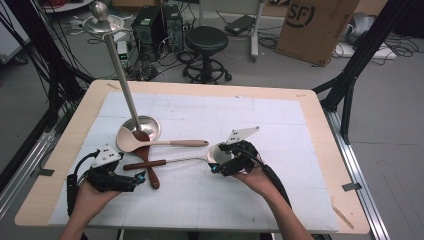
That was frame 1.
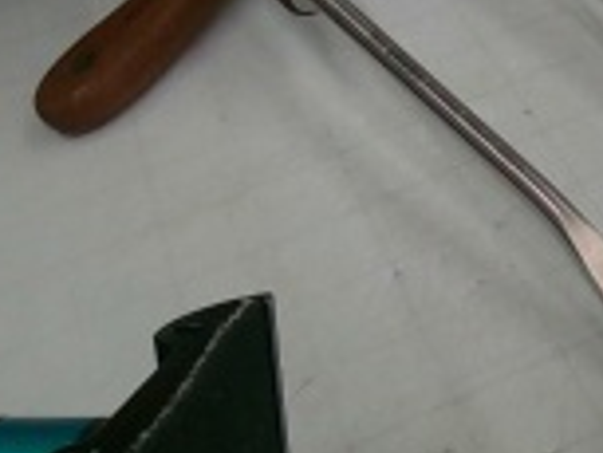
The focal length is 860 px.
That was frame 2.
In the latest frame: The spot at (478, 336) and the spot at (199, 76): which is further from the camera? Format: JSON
{"answer": "spot at (199, 76)"}
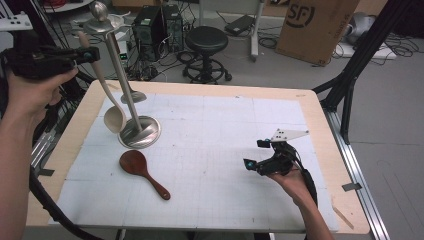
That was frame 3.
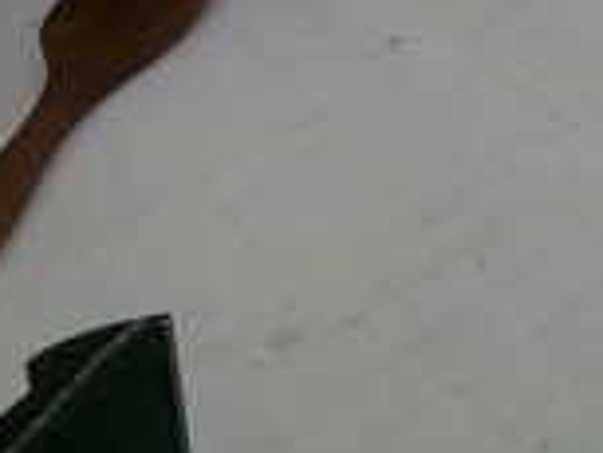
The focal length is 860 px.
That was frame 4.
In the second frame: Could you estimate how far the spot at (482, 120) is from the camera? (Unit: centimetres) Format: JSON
{"answer_cm": 21.4}
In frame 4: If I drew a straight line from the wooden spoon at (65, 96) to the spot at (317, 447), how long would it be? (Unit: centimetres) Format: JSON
{"answer_cm": 21.4}
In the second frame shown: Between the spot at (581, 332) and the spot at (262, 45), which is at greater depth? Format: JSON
{"answer": "spot at (262, 45)"}
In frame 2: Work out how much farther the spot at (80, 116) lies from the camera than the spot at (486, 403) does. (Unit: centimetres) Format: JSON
{"answer_cm": 8.3}
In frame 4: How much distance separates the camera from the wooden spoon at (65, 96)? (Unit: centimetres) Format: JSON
{"answer_cm": 37.3}
